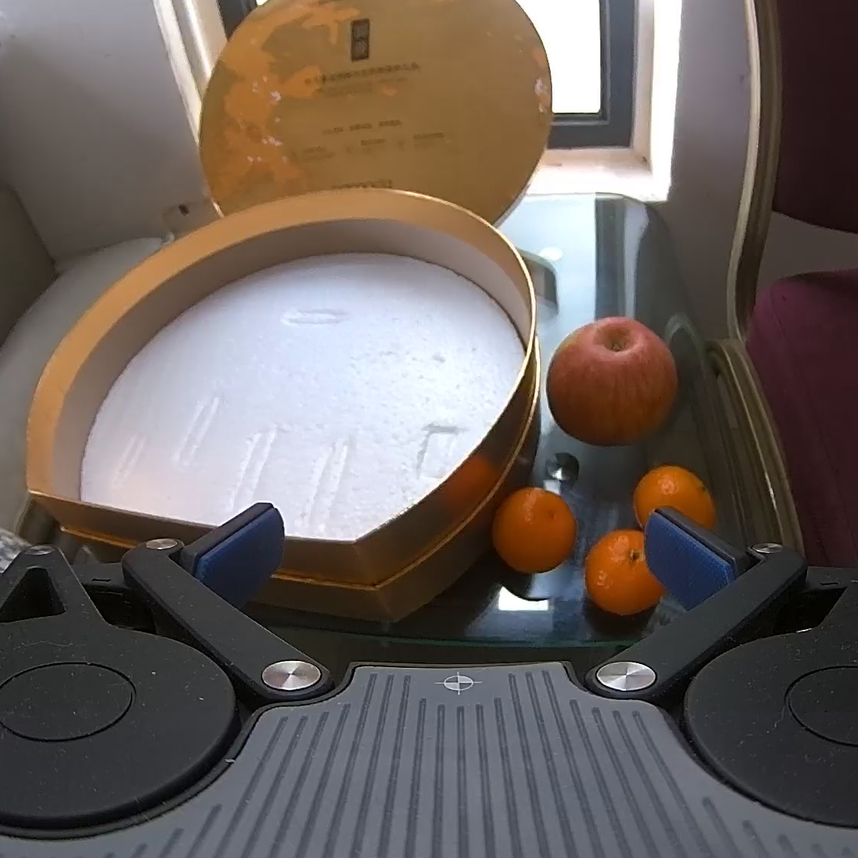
[request] On the horizontal interval spanning the centers of the white foam liner and the red apple, which end, left or right, is the white foam liner at?
[reply] left
[request] Sweeping across the image from its left edge, which of the red apple or the white foam liner would the gripper draw level with first?
[reply] the white foam liner
